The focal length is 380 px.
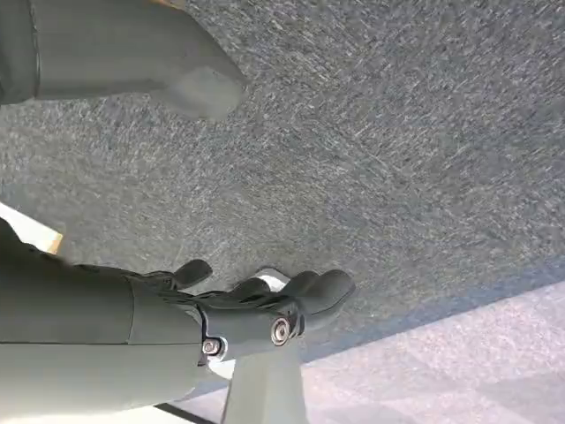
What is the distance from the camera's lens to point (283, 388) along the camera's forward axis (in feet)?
3.704

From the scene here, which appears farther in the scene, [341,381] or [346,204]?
[341,381]

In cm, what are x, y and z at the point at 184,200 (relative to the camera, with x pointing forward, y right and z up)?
(105.7, -27.8, 3.1)

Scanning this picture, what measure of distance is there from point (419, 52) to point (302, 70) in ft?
0.676

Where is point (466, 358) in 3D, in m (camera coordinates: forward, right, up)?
(1.395, 0.645, -0.516)

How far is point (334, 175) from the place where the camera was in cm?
90.1

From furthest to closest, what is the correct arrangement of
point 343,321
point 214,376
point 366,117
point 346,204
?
point 214,376
point 343,321
point 346,204
point 366,117

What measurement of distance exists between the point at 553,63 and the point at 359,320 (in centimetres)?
93.7

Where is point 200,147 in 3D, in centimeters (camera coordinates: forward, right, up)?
(90.7, -19.8, 15.6)

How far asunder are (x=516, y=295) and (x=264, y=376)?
74.2 cm

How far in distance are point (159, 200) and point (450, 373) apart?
1.257 metres

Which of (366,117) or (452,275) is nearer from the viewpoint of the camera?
(366,117)

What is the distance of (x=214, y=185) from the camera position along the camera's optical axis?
0.994m

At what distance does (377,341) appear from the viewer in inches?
56.28

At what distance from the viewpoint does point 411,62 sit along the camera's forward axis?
695mm

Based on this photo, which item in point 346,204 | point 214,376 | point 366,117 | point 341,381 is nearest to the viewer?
point 366,117

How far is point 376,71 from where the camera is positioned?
0.716 metres

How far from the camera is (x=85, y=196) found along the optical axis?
1124 millimetres

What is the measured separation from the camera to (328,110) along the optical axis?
78.6cm

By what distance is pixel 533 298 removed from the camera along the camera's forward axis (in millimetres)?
1089

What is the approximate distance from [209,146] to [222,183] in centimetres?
11.6

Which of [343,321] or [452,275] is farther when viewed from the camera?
[343,321]

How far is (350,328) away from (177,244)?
2.254ft
